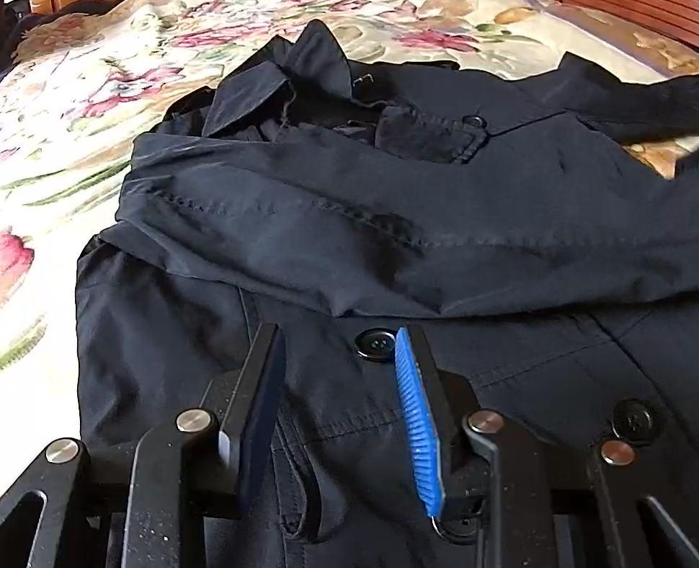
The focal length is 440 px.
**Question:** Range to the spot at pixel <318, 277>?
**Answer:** It's roughly 21.9 centimeters from the lens.

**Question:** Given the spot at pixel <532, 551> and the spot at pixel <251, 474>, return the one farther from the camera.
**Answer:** The more distant is the spot at pixel <251, 474>.

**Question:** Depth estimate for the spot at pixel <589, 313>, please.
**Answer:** 20.0 centimeters, roughly.

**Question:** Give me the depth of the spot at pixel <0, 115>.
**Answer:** Approximately 60.4 centimeters.

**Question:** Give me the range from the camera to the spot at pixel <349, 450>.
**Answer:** Approximately 15.9 centimeters.

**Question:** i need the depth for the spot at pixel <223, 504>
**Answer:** Its depth is about 6.7 centimeters.

